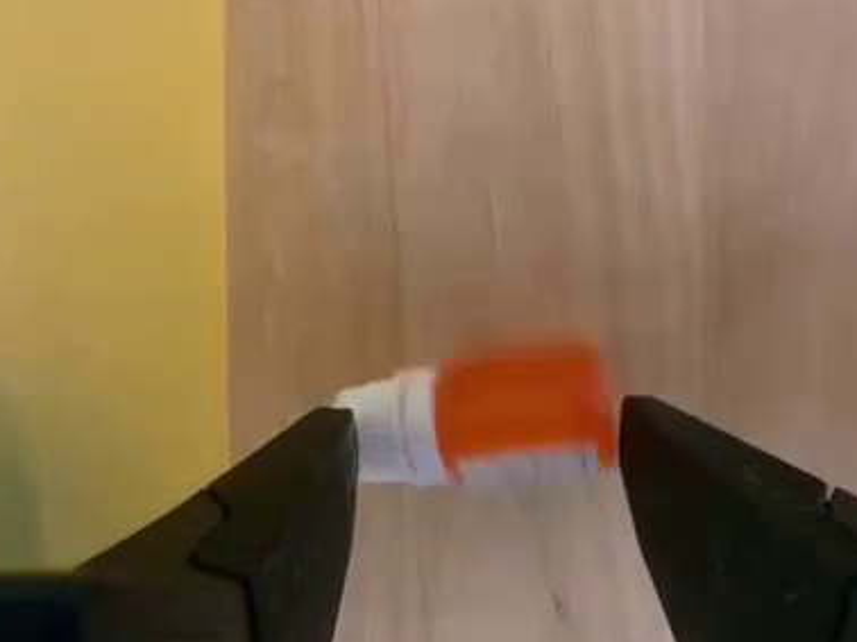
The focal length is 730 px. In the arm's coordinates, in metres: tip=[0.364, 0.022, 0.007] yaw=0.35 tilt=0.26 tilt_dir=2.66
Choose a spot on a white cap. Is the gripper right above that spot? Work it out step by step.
White cap: pixel (388, 429)
Going straight down, the gripper lands at: (491, 422)
Gap right in the picture ≈ -0.015 m
Gap up in the picture ≈ -0.001 m
Picture right, in the arm's axes = (cos(yaw), sin(yaw)) = (cos(0.35), sin(0.35)) = (0.939, 0.343)
Picture up, in the arm's axes = (-sin(yaw), cos(yaw)) = (-0.343, 0.939)
Move = gap right · picture right + gap up · picture up = -0.015 · (0.939, 0.343) + (-0.001) · (-0.343, 0.939) = (-0.014, -0.006) m
New position = tip + move = (0.364, 0.022) + (-0.014, -0.006) = (0.350, 0.016) m
Distance to move = √((-0.014)² + (-0.006)²) = 0.015 m
Lined up (within 0.02 m)? 0.015 < 0.02, so yes
